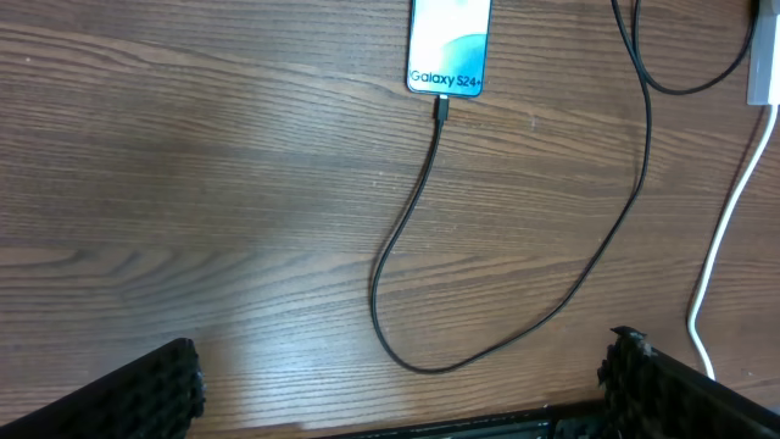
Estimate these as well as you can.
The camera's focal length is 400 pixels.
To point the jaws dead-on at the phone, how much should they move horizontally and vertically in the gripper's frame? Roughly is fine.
Just 54mm right and 76mm up.

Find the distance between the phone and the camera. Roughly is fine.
Depth: 352mm.

